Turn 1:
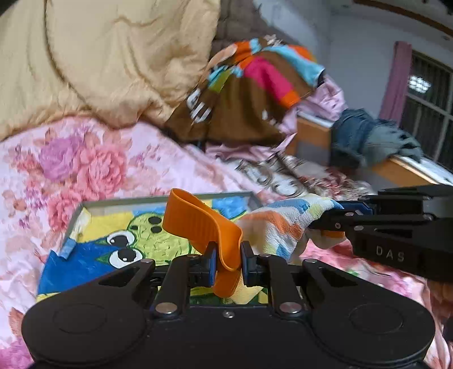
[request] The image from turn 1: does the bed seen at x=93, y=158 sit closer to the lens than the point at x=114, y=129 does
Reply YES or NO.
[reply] YES
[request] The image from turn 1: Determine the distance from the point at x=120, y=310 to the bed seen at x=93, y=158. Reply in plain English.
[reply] Straight line: 475 mm.
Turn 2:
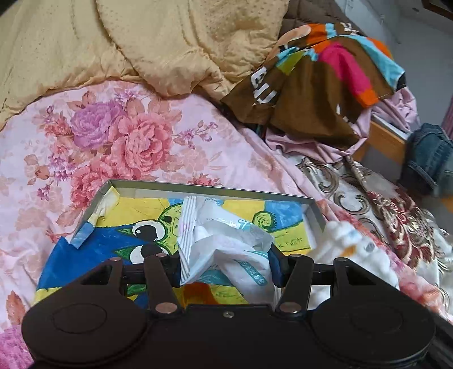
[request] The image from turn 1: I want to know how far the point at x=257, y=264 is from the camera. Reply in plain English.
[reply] It's about 108 mm away.
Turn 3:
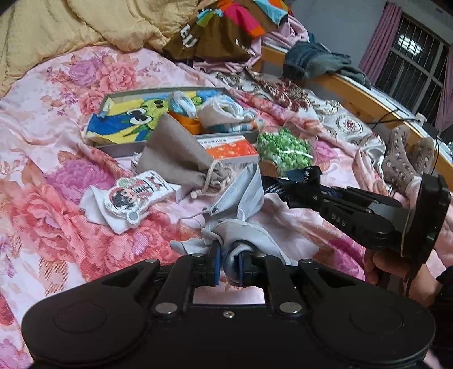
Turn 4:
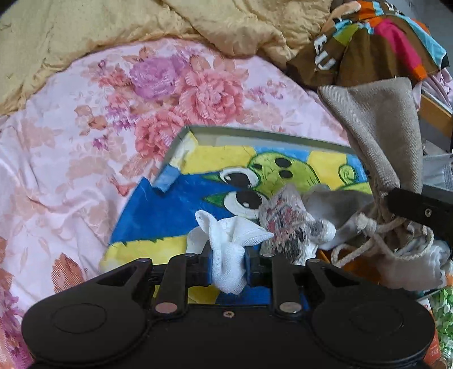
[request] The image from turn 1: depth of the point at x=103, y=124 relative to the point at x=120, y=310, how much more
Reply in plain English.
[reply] The point at x=103, y=124 is 418 mm farther back.
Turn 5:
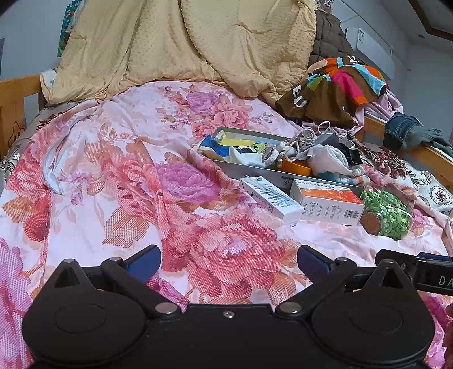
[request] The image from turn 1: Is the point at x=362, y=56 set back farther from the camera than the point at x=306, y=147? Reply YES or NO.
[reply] YES
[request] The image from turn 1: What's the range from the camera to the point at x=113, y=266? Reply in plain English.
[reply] I'd estimate 268 mm.
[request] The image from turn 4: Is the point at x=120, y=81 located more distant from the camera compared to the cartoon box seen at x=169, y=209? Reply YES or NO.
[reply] YES
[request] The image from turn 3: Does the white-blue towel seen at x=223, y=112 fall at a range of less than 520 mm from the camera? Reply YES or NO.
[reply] YES
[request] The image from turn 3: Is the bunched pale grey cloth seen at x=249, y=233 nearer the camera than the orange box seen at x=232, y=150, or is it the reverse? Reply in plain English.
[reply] The bunched pale grey cloth is nearer the lens.
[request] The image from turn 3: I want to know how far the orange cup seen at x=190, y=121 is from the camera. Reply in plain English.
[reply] The depth is 410 mm.
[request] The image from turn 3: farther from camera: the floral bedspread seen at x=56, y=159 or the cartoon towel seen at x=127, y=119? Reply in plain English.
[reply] The cartoon towel, it's more distant.
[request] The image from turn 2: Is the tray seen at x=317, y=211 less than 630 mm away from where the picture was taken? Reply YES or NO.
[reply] YES
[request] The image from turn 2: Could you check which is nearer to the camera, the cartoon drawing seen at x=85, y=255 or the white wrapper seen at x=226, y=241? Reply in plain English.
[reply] The nearer one is the white wrapper.
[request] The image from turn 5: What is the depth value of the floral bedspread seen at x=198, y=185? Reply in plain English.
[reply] Roughly 334 mm.
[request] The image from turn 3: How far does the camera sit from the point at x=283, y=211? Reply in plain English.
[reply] Estimated at 348 mm.
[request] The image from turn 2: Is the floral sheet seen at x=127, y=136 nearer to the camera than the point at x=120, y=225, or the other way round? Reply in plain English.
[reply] That would be the point at x=120, y=225.
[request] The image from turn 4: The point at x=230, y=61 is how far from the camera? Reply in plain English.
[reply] Somewhere near 405 mm.
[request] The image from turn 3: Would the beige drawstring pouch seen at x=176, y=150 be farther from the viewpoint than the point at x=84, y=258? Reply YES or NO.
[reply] YES
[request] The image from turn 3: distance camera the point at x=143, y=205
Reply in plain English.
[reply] 250 mm.
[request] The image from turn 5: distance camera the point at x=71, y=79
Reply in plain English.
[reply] 489 mm from the camera.
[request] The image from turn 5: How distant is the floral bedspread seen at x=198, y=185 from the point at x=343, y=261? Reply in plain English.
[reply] About 270 mm apart.
